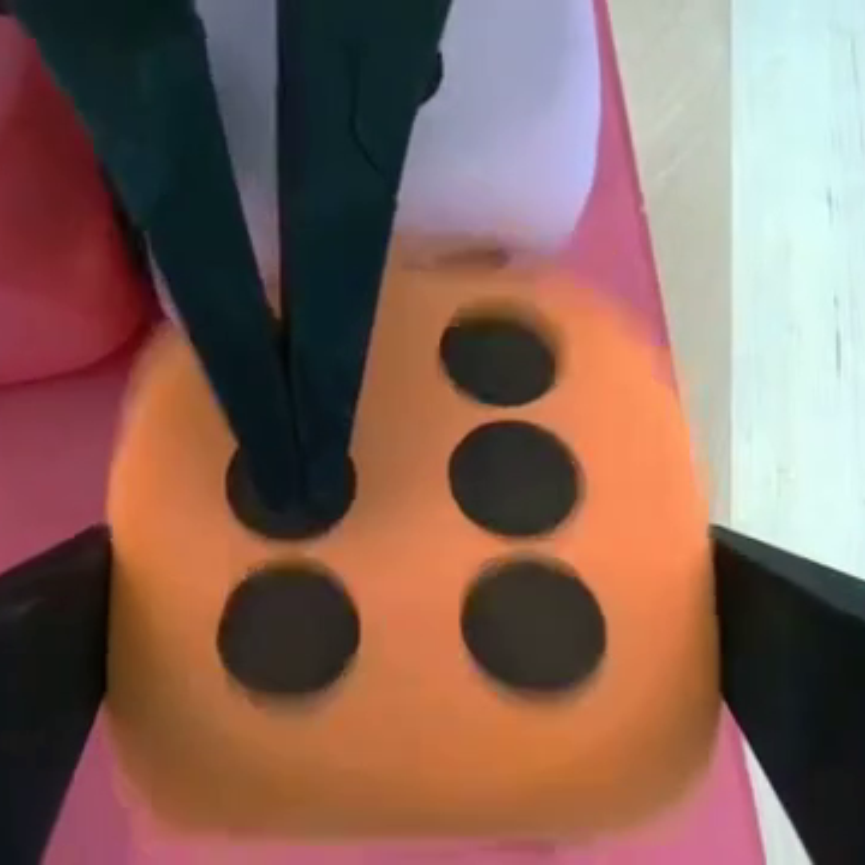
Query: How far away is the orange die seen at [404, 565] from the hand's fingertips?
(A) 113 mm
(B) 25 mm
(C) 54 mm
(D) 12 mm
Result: D
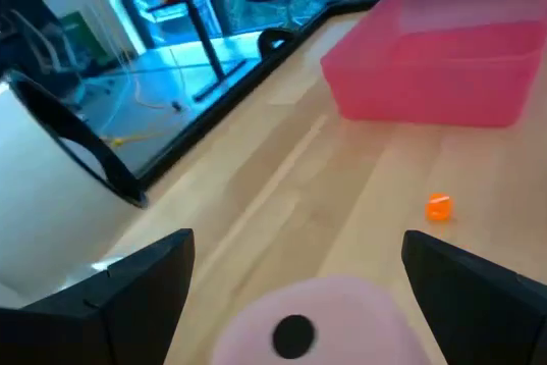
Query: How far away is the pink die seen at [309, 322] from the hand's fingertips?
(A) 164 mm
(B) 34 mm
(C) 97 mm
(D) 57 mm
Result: B
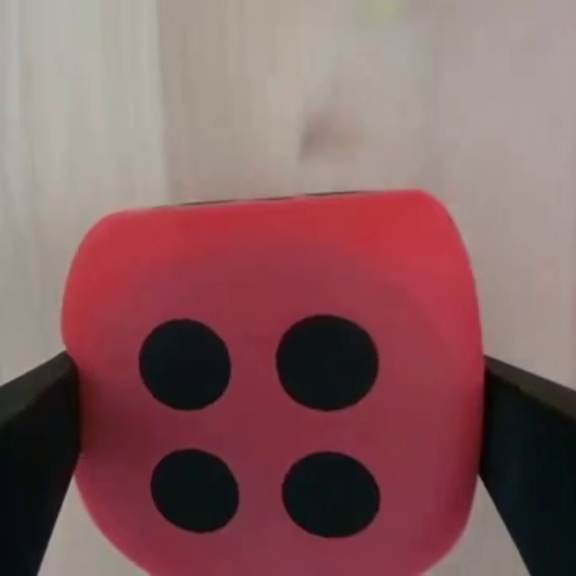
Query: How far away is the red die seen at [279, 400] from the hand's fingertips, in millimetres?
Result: 14 mm
